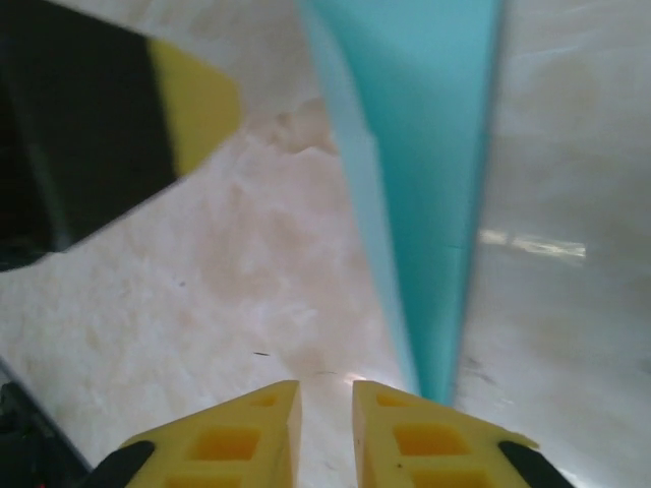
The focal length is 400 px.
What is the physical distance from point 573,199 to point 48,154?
144 millimetres

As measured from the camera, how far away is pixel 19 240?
0.093 m

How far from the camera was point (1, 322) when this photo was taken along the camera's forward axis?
42.8cm

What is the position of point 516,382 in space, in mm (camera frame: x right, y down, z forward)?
(65, 46, 136)

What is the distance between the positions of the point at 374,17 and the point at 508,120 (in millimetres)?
75

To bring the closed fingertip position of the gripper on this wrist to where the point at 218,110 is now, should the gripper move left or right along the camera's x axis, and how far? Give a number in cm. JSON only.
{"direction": "left", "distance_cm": 2.8}

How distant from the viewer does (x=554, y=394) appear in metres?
0.129

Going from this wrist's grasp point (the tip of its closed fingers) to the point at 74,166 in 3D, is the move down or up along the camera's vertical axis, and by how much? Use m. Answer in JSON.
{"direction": "up", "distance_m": 0.053}

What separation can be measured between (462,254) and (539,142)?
0.046 m

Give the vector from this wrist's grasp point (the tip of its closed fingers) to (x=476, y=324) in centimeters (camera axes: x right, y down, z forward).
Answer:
(5.4, -0.8, 5.0)

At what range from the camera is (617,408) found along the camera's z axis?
0.119 metres

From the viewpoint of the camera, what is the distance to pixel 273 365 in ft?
0.655

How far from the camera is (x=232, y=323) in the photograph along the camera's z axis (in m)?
0.217

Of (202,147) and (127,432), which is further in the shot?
(127,432)

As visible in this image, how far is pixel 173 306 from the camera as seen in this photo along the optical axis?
0.816ft

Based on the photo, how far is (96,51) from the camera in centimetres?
8.0

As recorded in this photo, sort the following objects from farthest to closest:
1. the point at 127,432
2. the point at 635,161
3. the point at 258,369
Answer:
the point at 127,432 > the point at 258,369 > the point at 635,161

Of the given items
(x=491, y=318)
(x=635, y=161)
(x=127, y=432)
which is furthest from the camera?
(x=127, y=432)

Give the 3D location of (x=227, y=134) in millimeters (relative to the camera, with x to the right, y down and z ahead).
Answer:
(-26, -30, 107)

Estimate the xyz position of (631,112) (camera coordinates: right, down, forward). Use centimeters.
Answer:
(9.2, -4.1, 11.9)

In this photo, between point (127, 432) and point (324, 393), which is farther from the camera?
point (127, 432)

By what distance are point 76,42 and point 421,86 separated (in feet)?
0.393

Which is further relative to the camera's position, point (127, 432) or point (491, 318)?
point (127, 432)

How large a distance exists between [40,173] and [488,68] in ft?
0.464

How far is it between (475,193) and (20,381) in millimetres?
460

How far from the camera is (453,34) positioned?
15.0cm

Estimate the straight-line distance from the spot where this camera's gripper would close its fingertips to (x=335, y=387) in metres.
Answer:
0.089
